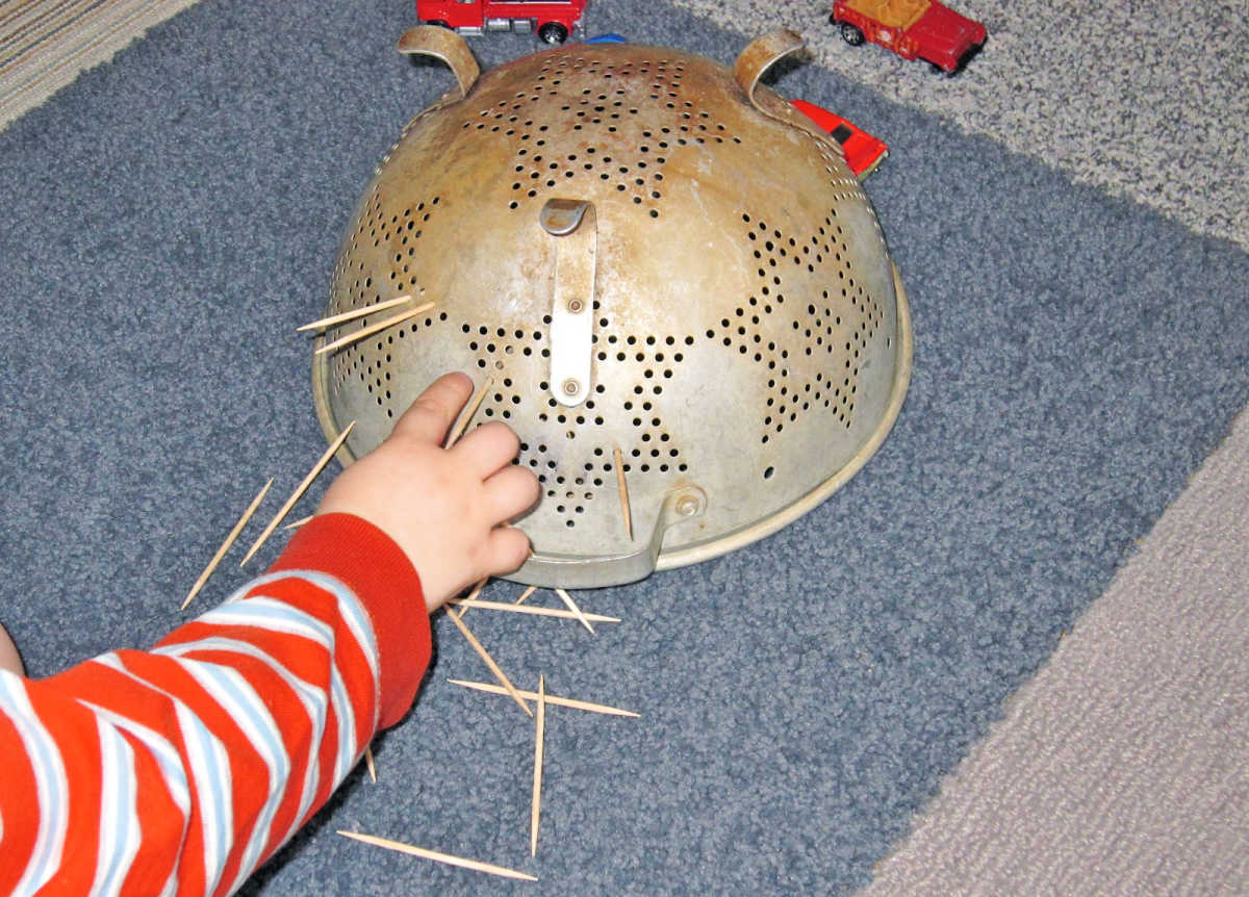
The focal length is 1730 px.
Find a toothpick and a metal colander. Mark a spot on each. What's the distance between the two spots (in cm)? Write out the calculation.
Toothpick: at (436, 855), depth ≈ 56.3 cm
Metal colander: at (629, 298), depth ≈ 53.0 cm
Gap in the image plane ≈ 18.9 cm
Depth gap = 56.3 − 53.0 = 3.3 cm
Distance = √(gap in the image plane² + depth gap²) = √(18.9² + 3.3²) = 19.2 cm
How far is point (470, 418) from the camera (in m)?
0.54
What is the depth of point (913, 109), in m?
0.73
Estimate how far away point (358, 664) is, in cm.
50.4
